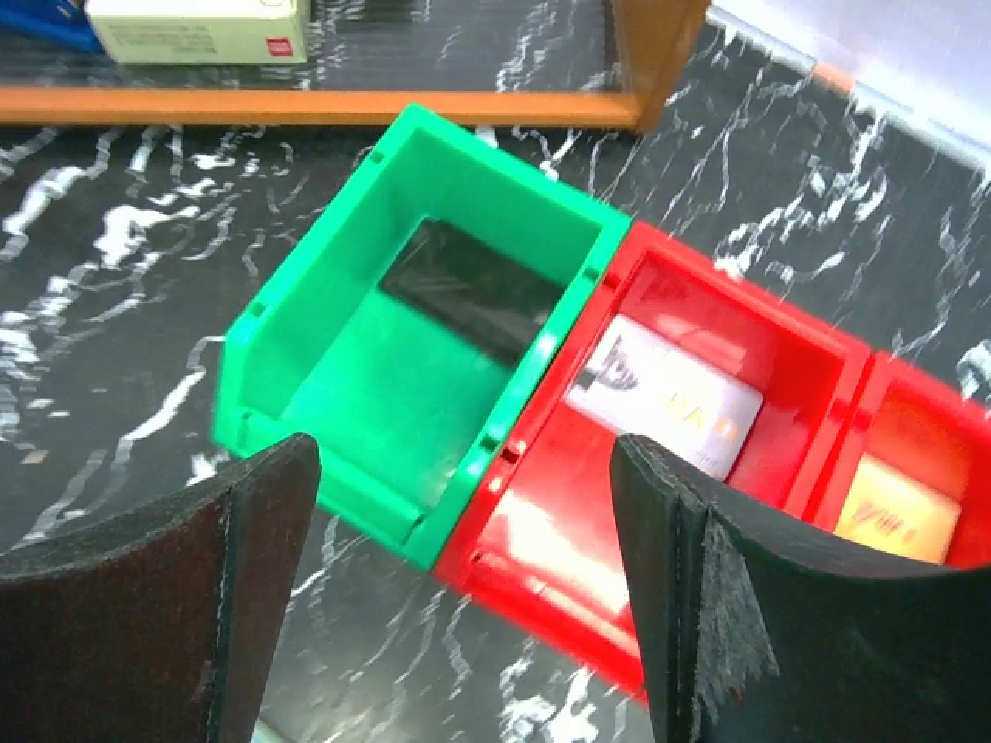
### Which side of the tan card located at x=892, y=514 do I nudge, left or right, so it ends up farther from the middle of the image?
left

### If this photo were cut into a left photo and a right photo, which one, left or right, would the tan card located at x=892, y=514 mostly fit into?
right

